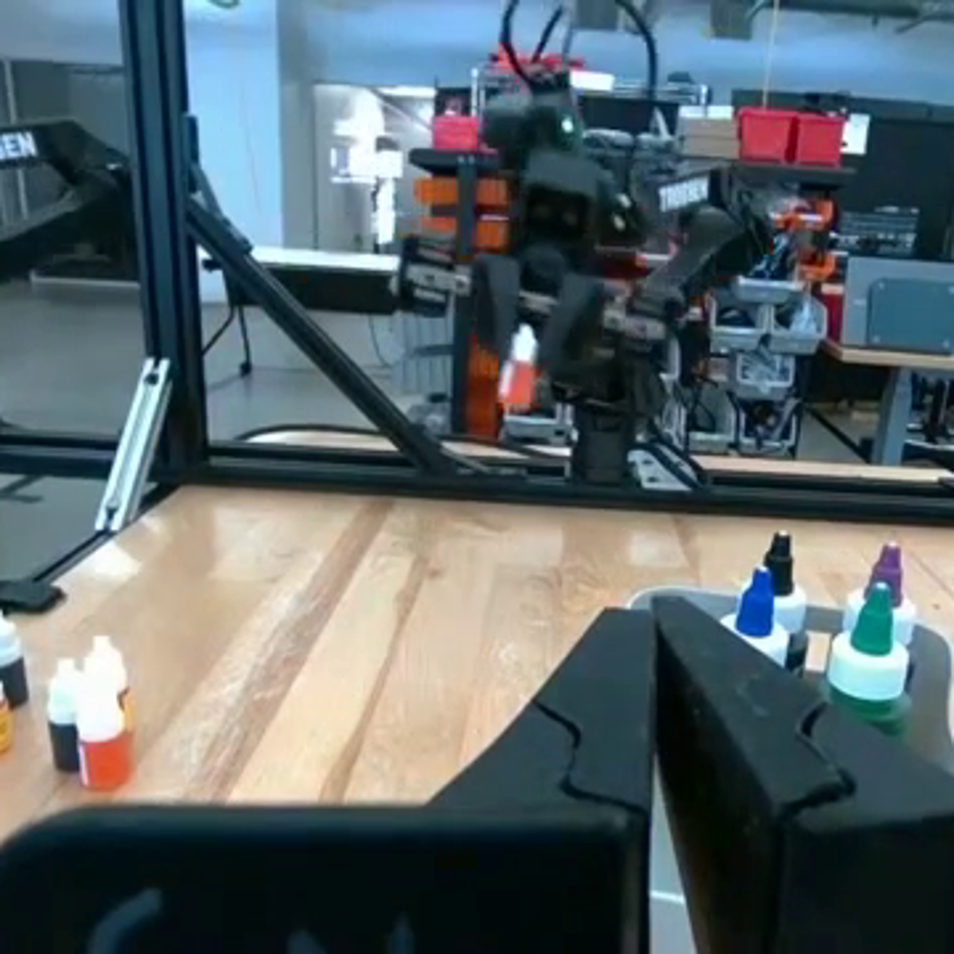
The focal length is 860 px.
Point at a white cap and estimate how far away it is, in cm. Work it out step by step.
Pixel: (865, 677)
Endpoints: (828, 666), (907, 674)
Size in pixels = √((907 - 828)² + (674 - 666)²) = 79 px
Real size ≈ 2.7 cm
Distance from the camera = focal length · real size / size in pixels = 860 · 2.7 / 79 = 29.4 cm
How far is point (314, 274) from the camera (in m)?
3.543
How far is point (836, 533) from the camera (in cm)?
70.9
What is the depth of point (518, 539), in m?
0.656
